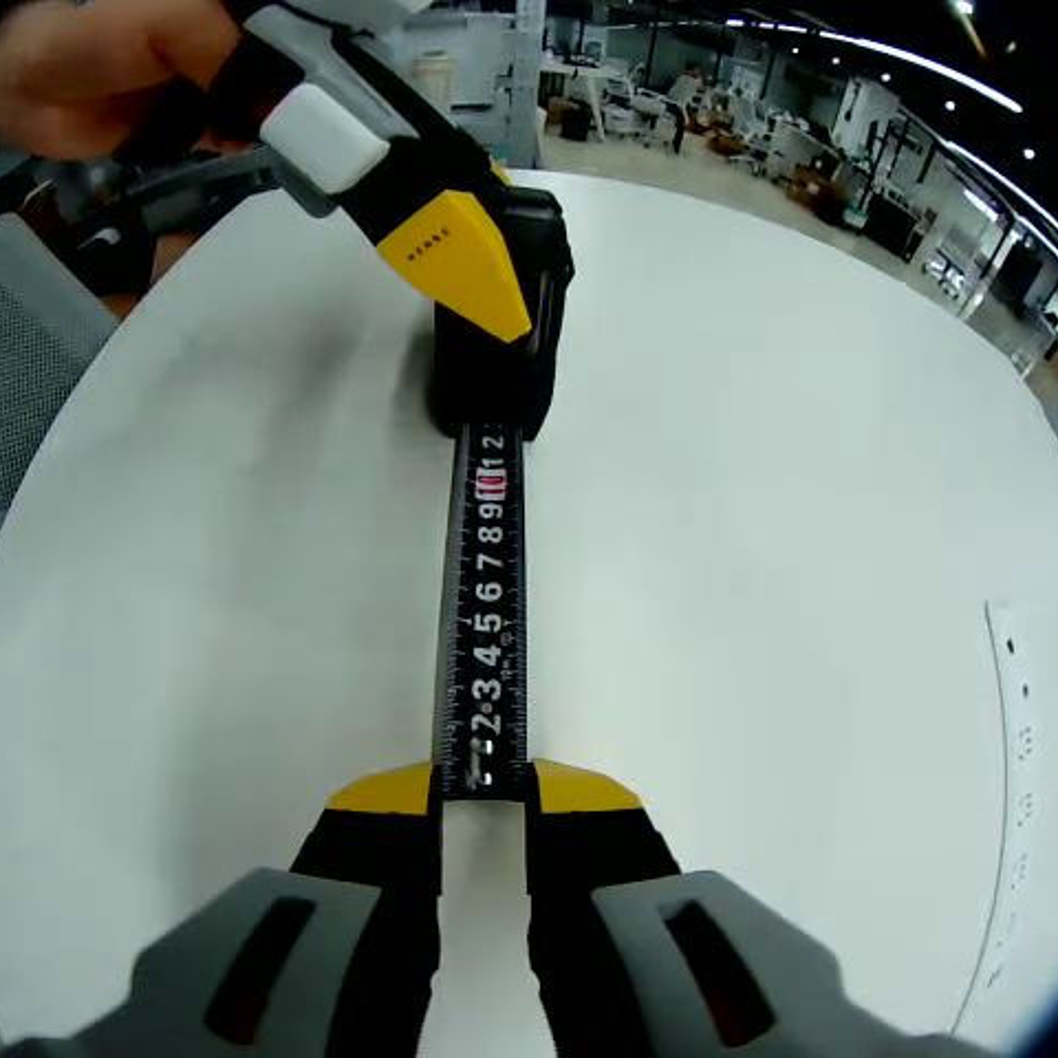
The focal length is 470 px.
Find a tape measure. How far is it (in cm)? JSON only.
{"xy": [479, 748], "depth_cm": 11.0}
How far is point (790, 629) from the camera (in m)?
0.149
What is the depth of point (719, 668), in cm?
14.3
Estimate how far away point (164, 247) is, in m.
0.687
